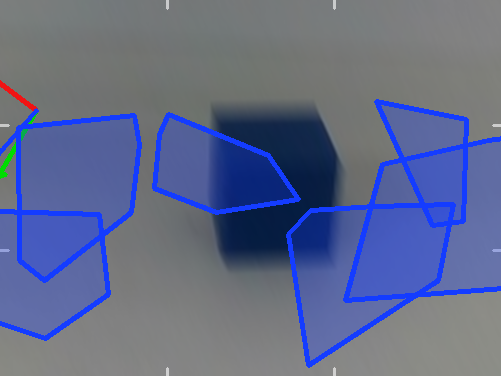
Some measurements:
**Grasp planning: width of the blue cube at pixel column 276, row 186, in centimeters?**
5.5 centimeters.

